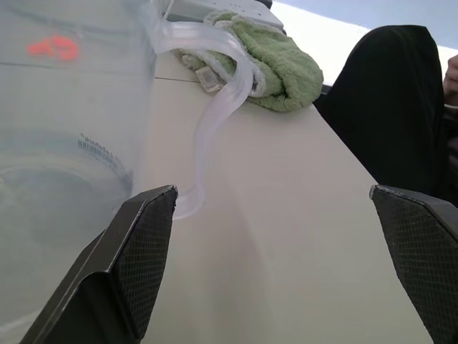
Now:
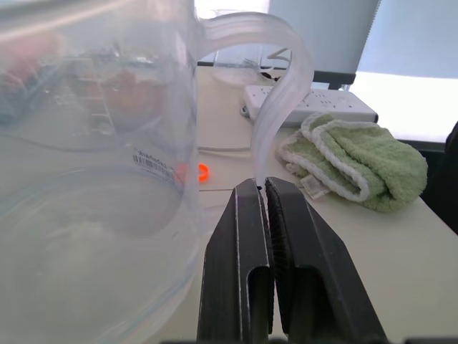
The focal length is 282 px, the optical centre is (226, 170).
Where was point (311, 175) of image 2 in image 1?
[208, 67]
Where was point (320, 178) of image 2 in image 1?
[218, 71]
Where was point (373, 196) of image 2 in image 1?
[270, 94]
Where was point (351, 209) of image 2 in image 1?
[246, 106]
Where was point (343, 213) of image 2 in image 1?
[238, 108]
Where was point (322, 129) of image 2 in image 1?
[225, 23]
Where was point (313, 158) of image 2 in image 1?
[212, 51]
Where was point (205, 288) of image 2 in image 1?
on the gripper
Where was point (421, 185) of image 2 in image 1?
[315, 91]
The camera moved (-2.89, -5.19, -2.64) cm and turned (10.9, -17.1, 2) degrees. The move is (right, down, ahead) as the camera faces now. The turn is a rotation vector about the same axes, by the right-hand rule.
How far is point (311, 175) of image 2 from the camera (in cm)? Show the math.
Same point in image 1: (208, 67)
Lens distortion: small
Without the rotation = (208, 67) rotated by (-10.9, 17.1, -2) degrees = (290, 122)
Shift in y = 122 − 175 = -53 px
Pixels from centre = 122 − 170 = -48 px
Depth = (focal length × move down − pixels from centre × move ahead) ÷ shift = (282 × (-5.19) − (-48) × (-2.64)) ÷ (-53) = (-1463.58 − 126.72) ÷ (-53) = -1590.3 ÷ (-53) = 30.0 cm
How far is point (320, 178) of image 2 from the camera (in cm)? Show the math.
Same point in image 1: (218, 71)
Lens distortion: small
Without the rotation = (218, 71) rotated by (-10.9, 17.1, -2) degrees = (300, 125)
Shift in y = 125 − 178 = -53 px
Pixels from centre = 125 − 170 = -45 px
Depth = (focal length × move down − pixels from centre × move ahead) ÷ shift = (282 × (-5.19) − (-45) × (-2.64)) ÷ (-53) = (-1463.58 − 118.8) ÷ (-53) = -1582.38 ÷ (-53) = 29.9 cm
